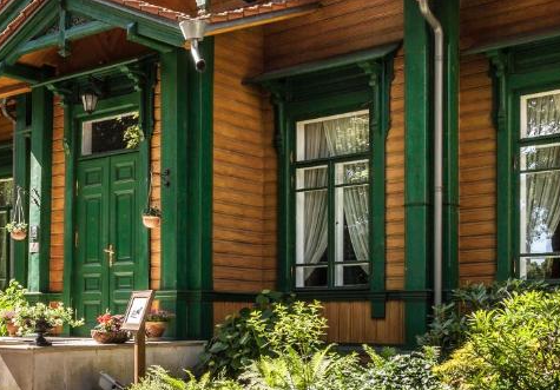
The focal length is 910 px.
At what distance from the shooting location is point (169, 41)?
10.1 meters

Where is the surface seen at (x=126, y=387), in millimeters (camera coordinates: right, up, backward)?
(-1585, -1973, -9490)

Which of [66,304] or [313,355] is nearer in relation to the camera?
[313,355]

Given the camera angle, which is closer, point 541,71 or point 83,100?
point 541,71

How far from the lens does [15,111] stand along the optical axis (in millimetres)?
13082

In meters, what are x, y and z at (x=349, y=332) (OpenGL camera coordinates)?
(0.76, -1.52, -10.52)

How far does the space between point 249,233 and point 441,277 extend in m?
2.54

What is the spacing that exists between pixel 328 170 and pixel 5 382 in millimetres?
4404

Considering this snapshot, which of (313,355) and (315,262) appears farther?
(315,262)

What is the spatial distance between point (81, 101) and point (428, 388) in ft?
20.7

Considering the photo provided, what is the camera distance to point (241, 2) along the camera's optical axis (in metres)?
11.7

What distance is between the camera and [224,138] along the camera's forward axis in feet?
35.6

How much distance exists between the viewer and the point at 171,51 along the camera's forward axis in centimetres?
1063

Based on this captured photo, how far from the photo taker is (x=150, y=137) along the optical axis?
1104 cm

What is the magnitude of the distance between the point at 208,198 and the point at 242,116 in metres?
1.22

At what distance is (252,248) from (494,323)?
4.49 metres

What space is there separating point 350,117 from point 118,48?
10.7 feet

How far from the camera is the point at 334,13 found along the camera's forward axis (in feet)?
36.0

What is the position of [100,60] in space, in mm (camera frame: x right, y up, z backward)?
(-2377, 1782, -11887)

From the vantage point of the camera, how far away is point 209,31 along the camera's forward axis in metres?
9.81

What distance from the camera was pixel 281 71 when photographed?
11031mm
